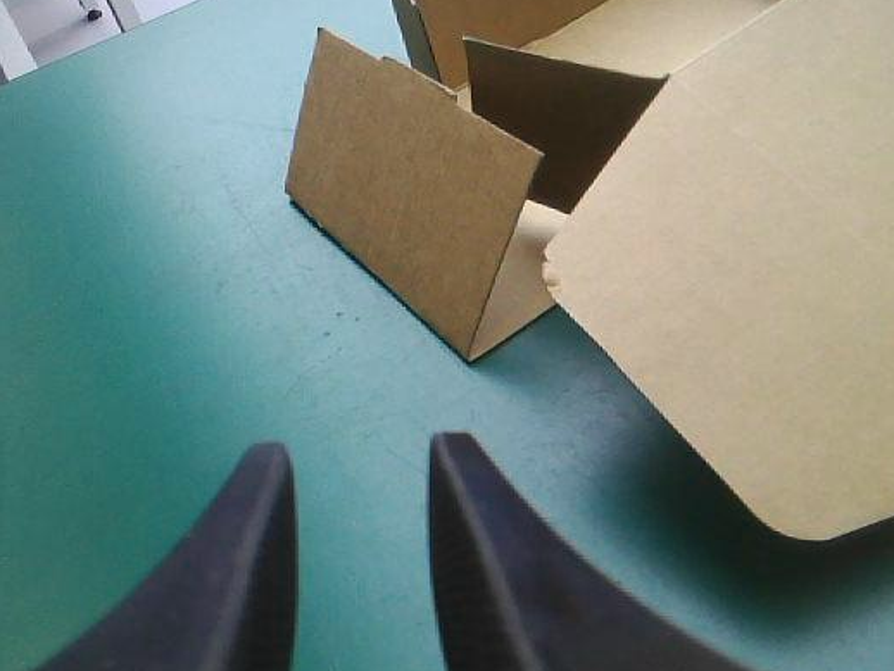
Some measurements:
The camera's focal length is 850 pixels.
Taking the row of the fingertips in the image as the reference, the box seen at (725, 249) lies above it.
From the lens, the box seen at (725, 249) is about 25.1 cm away.
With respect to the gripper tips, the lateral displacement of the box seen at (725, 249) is 11.0 cm to the right.
